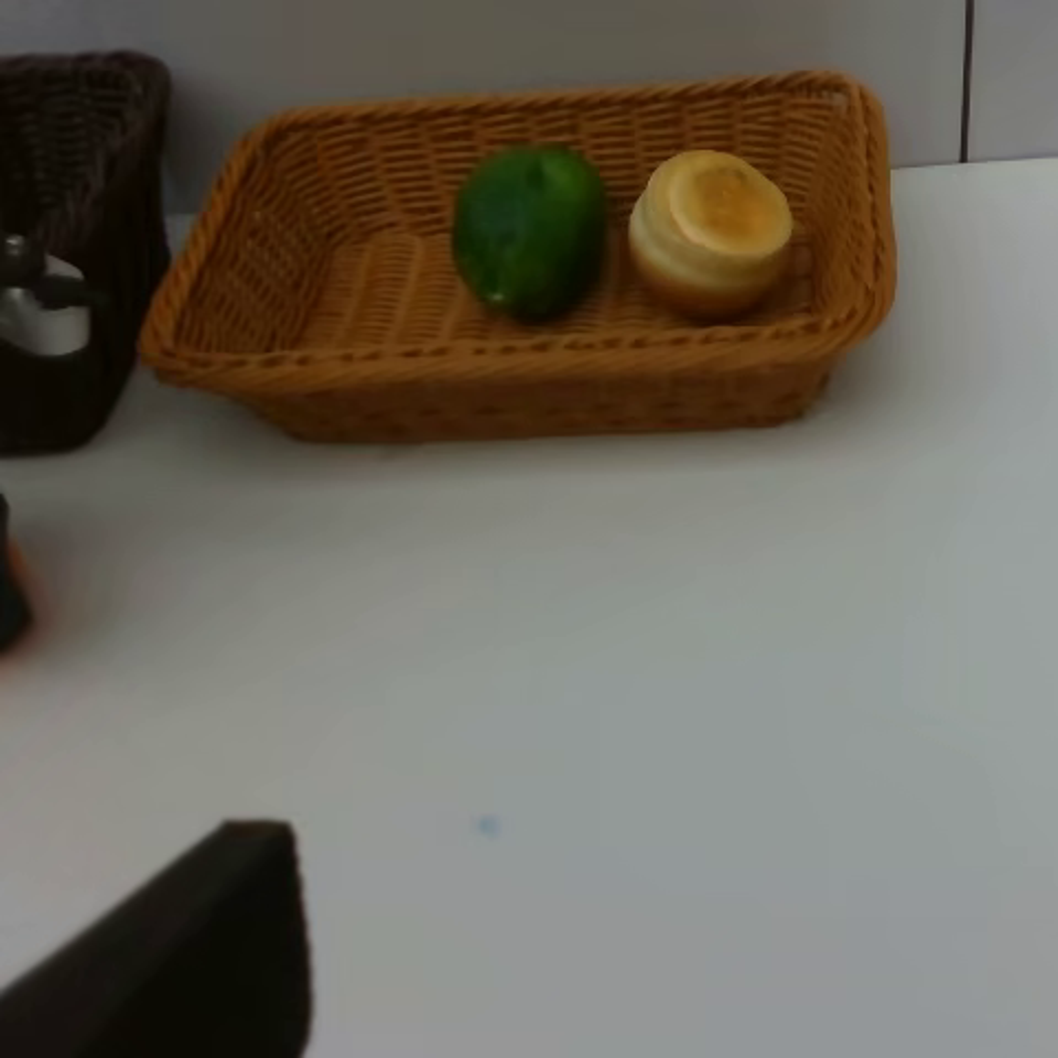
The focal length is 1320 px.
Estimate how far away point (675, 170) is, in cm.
55.5
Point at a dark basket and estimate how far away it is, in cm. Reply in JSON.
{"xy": [80, 115], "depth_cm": 62.1}
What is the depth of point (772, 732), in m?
0.447
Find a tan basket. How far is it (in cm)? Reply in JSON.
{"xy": [316, 303], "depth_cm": 62.2}
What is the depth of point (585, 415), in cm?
53.7
